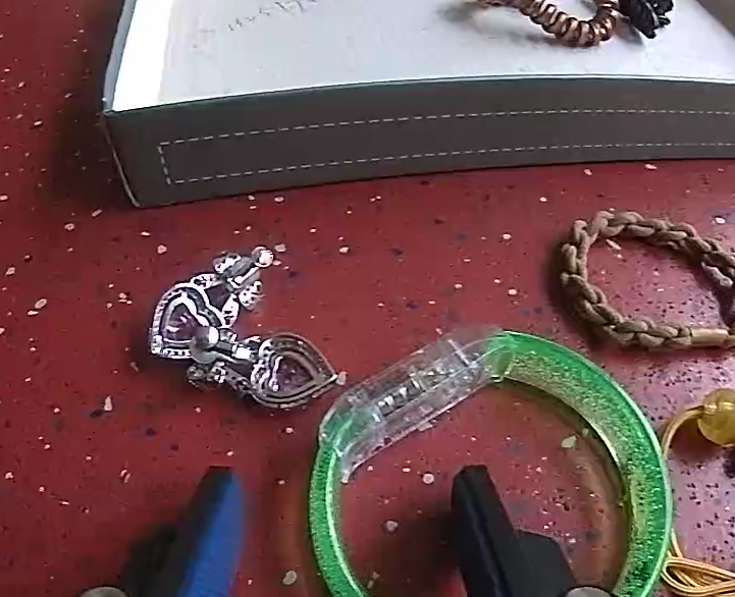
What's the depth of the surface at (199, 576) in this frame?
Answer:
8.5 centimetres
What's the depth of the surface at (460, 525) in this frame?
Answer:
10.4 centimetres
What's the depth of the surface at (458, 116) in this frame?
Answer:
16.7 centimetres
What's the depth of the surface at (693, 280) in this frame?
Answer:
16.6 centimetres
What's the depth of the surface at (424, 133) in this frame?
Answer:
17.1 centimetres
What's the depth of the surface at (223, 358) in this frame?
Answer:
13.9 centimetres
